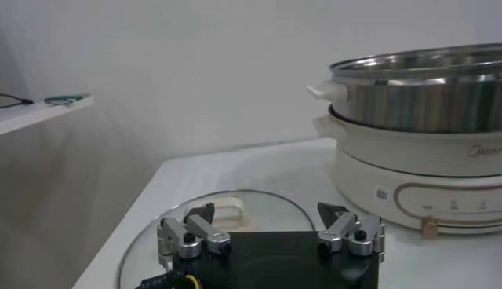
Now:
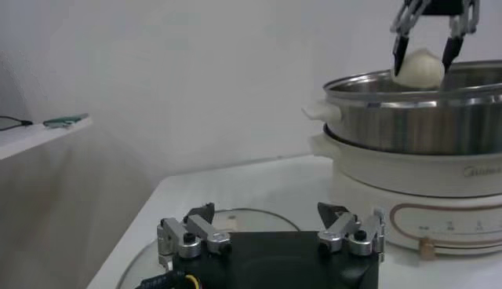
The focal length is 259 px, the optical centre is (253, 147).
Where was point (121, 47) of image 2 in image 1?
[122, 26]
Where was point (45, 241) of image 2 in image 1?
[46, 222]
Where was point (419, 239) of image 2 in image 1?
[421, 219]
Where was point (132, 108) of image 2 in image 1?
[133, 90]
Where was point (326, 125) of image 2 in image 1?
[331, 106]
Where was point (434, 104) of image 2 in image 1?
[443, 81]
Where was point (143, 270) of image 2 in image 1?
[145, 247]
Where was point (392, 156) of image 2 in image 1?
[398, 135]
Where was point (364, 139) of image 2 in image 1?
[370, 118]
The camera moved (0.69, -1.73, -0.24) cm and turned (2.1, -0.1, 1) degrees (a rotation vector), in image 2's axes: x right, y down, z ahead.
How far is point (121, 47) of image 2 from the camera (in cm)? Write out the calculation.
Match in image 1: (122, 26)
Lens distortion: small
Without the rotation = (122, 26) rotated by (-2.1, 0.1, -1) degrees = (123, 40)
Shift in y = 40 - 47 = -7 px, too small to triangulate
Depth by eye ≈ 63.7 cm
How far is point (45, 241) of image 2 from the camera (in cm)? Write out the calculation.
Match in image 1: (46, 222)
Lens distortion: small
Without the rotation = (46, 222) rotated by (-2.1, 0.1, -1) degrees = (46, 236)
Shift in y = 236 - 241 = -5 px, too small to triangulate
Depth by eye ≈ 79.7 cm
